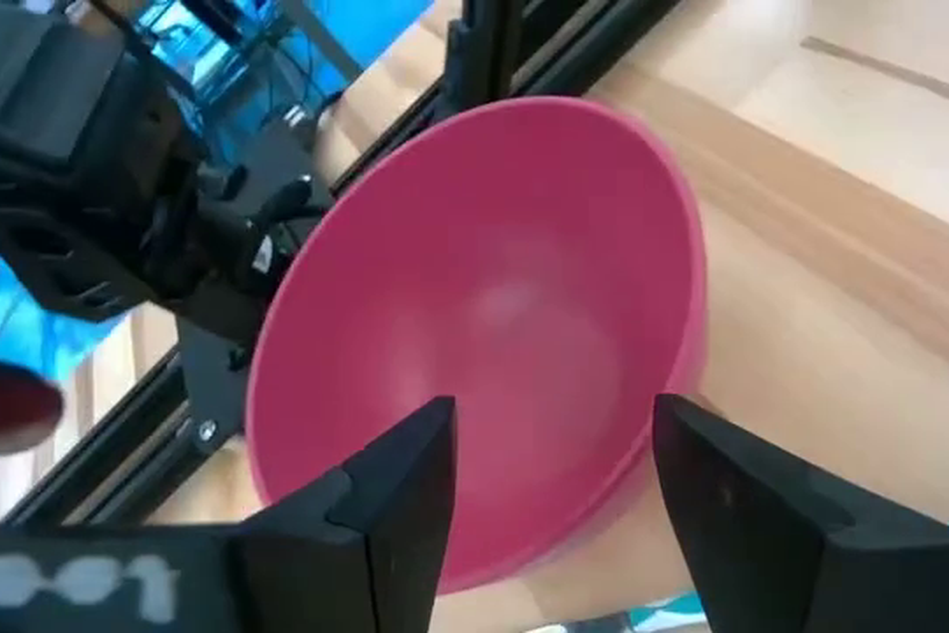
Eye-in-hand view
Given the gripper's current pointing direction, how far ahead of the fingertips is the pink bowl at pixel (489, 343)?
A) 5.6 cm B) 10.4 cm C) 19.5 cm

B

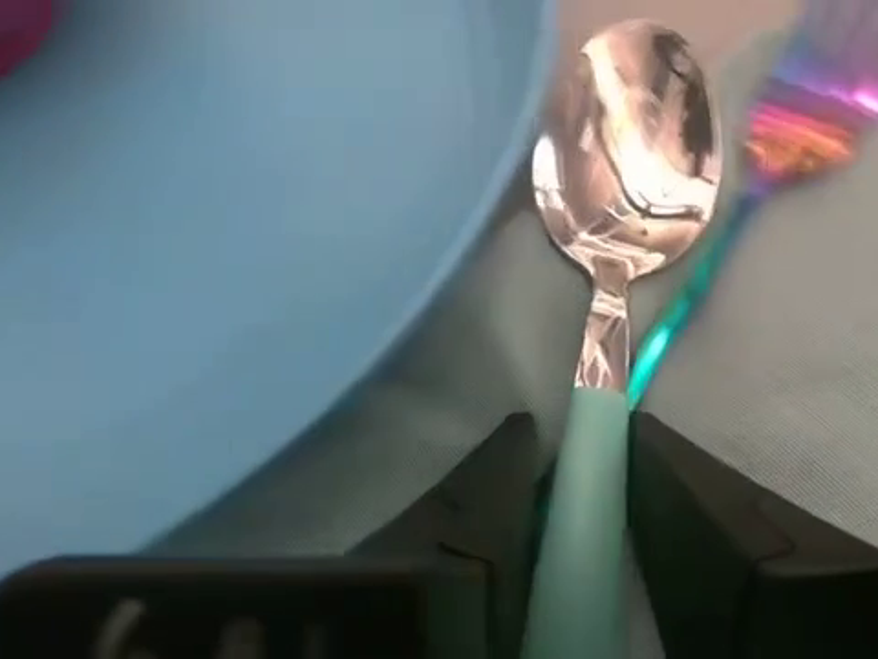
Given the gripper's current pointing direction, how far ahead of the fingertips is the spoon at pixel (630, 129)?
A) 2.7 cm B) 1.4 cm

A

